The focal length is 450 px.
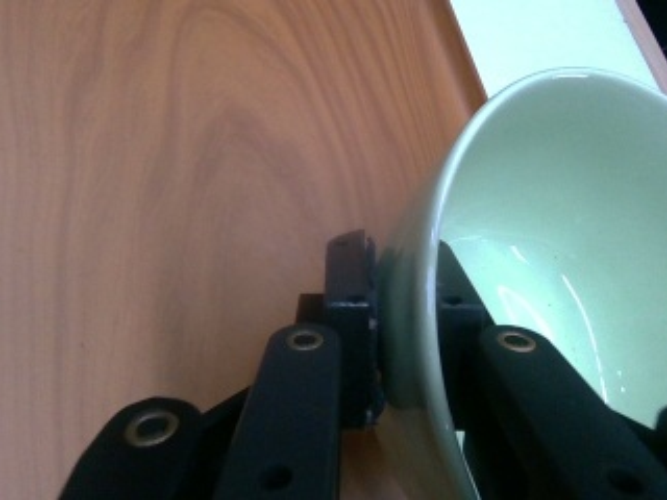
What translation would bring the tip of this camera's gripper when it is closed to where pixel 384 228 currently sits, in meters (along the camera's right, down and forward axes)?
(0.012, -0.016, 0.084)

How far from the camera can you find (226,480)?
0.048m

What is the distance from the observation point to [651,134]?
9.8 centimetres

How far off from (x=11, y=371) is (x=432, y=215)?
0.406 feet

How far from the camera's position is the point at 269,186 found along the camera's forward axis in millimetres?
180

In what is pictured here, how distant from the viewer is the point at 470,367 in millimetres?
72

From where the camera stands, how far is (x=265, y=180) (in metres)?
0.180

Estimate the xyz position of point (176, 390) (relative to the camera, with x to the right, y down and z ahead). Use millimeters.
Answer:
(-49, 44, 141)

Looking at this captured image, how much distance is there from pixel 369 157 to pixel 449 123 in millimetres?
59

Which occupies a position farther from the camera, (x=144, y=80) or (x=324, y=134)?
(x=324, y=134)

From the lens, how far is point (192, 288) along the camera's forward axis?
15.4 centimetres

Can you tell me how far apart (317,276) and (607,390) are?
0.357 feet

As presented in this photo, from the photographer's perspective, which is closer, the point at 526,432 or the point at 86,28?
the point at 526,432

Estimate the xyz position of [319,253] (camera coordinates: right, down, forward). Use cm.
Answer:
(-0.5, 0.1, 17.9)

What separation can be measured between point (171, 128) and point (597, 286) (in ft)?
0.519

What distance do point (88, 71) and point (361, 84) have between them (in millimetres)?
118

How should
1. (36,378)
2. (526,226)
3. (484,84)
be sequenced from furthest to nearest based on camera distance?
(484,84), (526,226), (36,378)

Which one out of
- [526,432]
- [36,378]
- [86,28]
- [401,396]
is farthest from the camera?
[86,28]

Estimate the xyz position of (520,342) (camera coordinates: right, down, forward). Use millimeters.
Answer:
(29, 15, 70)

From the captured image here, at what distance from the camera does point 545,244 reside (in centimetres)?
14.9

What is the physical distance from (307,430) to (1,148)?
5.75 inches

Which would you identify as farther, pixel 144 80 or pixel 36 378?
pixel 144 80

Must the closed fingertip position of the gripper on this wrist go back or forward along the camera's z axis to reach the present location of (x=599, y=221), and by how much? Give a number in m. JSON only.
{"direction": "forward", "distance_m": 0.020}

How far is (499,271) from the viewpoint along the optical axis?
0.159 metres

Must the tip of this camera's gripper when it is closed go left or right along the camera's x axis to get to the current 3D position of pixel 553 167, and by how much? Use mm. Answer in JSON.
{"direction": "right", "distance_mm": 50}

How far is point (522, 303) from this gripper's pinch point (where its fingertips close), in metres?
0.073

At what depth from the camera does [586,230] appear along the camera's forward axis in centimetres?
13.7
